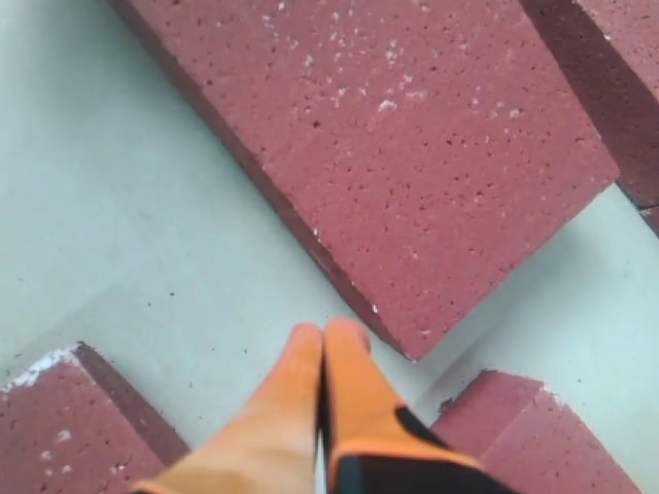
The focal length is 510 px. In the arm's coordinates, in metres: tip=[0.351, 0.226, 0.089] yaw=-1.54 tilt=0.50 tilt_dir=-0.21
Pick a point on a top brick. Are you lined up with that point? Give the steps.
Top brick: at (417, 136)
Where the gripper would land: (289, 330)
Gap right in the picture: about 0.043 m
Gap up in the picture: about 0.077 m
Picture right, in the arm's axes = (cos(yaw), sin(yaw)) = (cos(-1.54), sin(-1.54)) = (0.031, -1.000)
Picture up, in the arm's axes = (-sin(yaw), cos(yaw)) = (1.000, 0.031)
Move = gap right * picture right + gap up * picture up = 0.043 * (0.031, -1.000) + 0.077 * (1.000, 0.031) = (0.078, -0.041) m
Goal = tip + move = (0.351, 0.226) + (0.078, -0.041) = (0.429, 0.185) m
Distance to move = sqrt(0.078^2 + (-0.041)^2) = 0.088 m
Lined up (within 0.02 m)? 0.088 >= 0.02, so no
